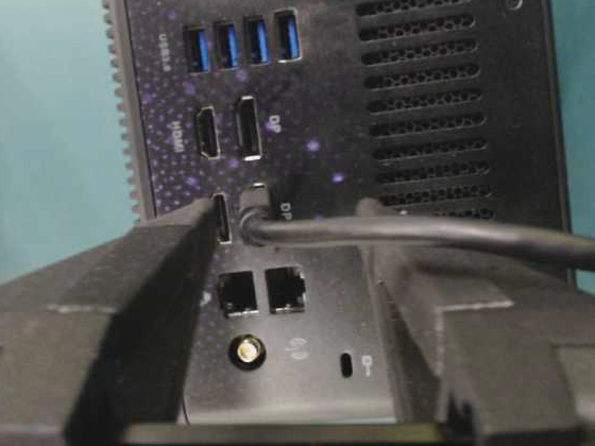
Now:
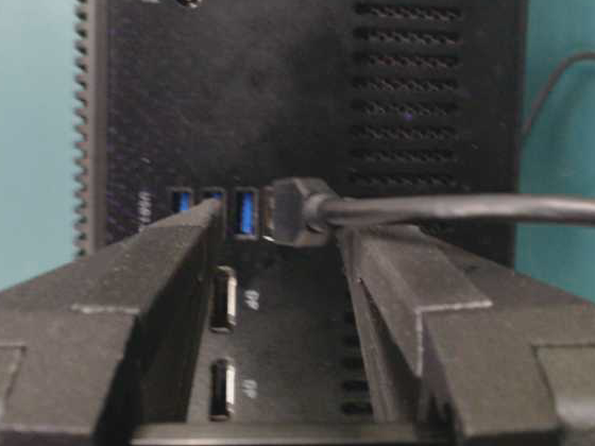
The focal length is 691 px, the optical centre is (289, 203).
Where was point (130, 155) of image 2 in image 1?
[144, 1]
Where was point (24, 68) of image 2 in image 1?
hidden
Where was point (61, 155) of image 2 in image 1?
hidden
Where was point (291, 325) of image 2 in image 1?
[316, 145]
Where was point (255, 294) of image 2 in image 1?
[277, 118]
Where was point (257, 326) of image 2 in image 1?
[283, 149]
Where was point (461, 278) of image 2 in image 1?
on the gripper
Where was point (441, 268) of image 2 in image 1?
on the gripper
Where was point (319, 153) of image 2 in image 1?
out of view
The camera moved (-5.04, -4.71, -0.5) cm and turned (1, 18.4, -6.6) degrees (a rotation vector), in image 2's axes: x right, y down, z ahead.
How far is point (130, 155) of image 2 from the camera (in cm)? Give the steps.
In image 1: (144, 1)
Lens distortion: small
With the camera's turn undone = (144, 1) rotated by (-1, -18.4, 6.6) degrees = (-83, -41)
Shift in x = -83 - 130 = -213 px
Pixels from centre = -83 - 289 = -372 px
Depth = (focal length * move right - pixels from centre * move ahead) / shift = (691 * (-5.04) - (-372) * (-0.5)) / (-213) = (-3482.64 - 186) / (-213) = -3668.64 / (-213) = 17.2 cm
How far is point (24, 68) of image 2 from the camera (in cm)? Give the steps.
In image 1: hidden, so can't triangulate
Estimated depth ~ 34.5 cm
